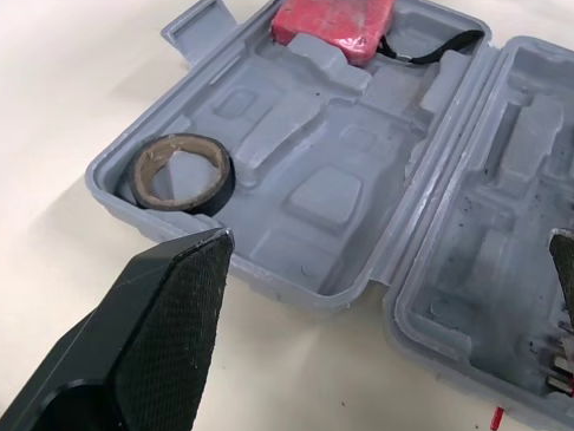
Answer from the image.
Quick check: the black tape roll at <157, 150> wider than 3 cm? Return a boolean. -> true
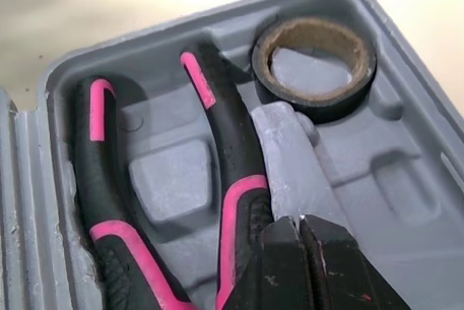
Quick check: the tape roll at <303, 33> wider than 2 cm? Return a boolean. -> true
